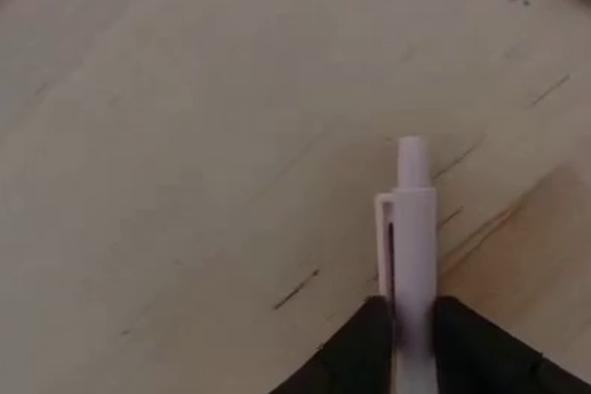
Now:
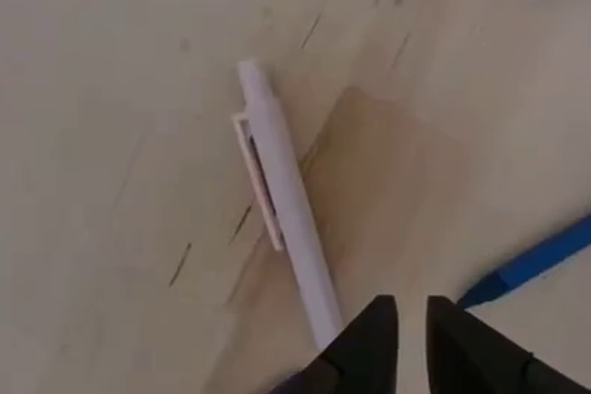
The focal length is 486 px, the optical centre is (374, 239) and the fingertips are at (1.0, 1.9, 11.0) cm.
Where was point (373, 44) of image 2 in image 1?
out of view
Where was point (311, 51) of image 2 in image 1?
[542, 112]
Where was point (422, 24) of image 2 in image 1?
out of view
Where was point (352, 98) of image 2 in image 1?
[562, 180]
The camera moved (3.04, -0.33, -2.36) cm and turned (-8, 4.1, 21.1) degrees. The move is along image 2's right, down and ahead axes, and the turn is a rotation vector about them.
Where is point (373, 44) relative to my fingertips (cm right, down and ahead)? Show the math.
Match in image 1: out of view, so can't triangulate
Depth ≈ 12.7 cm
Right of the camera = (x - centre x) · depth / focal length = (373 - 374) · 12.7 / 486 = 0.0 cm
Down from the camera = (y - centre y) · depth / focal length = (44 - 239) · 12.7 / 486 = -5.1 cm
Offset = (right, down, depth) - fingertips = (0.0, -5.1, 12.7) - (1.0, 1.9, 11.0) = (-1.0, -7.0, 1.7) cm
Between the fingers? no
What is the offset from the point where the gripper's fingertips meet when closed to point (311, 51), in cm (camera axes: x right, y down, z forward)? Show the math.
Match in image 1: (542, 112)
Lens distortion: small
Corrected for the turn = (542, 112) rotated by (8, -4.1, -21.1) degrees = (442, -8)
Shift in x = 442 - 311 = 131 px
Pixels from centre = 442 - 374 = 68 px
Depth = (focal length · move right - pixels from centre · move ahead) / shift = (486 · 3.04 - 68 · (-2.36)) / 131 = (1477.44 - (-160.48)) / 131 = 1637.92 / 131 = 12.5 cm
Right of the camera = (x - centre x) · depth / focal length = (311 - 374) · 12.5 / 486 = -1.6 cm
Down from the camera = (y - centre y) · depth / focal length = (51 - 239) · 12.5 / 486 = -4.8 cm
Offset = (right, down, depth) - fingertips = (-1.6, -4.8, 12.5) - (1.0, 1.9, 11.0) = (-2.6, -6.7, 1.5) cm
Between the fingers? no
